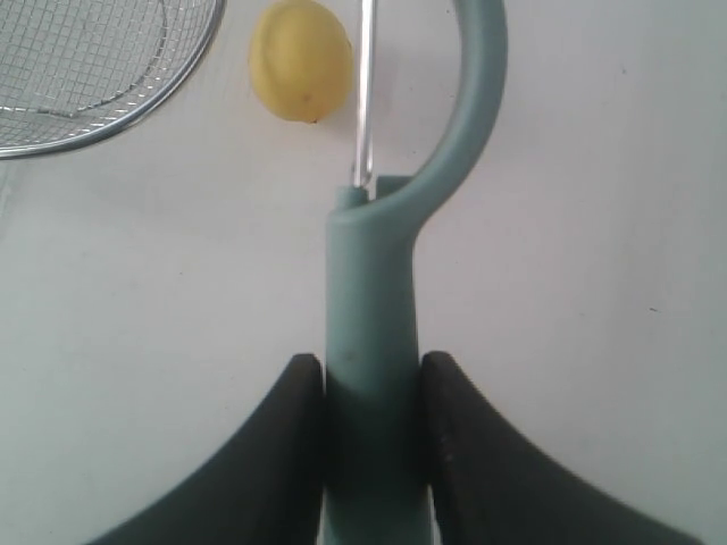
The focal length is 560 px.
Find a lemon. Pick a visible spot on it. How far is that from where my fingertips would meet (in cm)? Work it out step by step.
Where the fingertips would meet: at (369, 406), depth ≈ 12.0 cm
Lemon: at (301, 56), depth ≈ 27.7 cm
Forward = object depth - fingertip depth = 27.7 - 12.0 = 15.7 cm
Right of the fingertips ≈ -3.2 cm
Down from the fingertips ≈ -12.9 cm
Total distance = sqrt(forward^2 + right^2 + down^2) = sqrt(15.7^2 + (-3.2)^2 + (-12.9)^2) = 20.6 cm
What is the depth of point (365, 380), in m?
0.102
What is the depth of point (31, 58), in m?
0.328
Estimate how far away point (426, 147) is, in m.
0.340
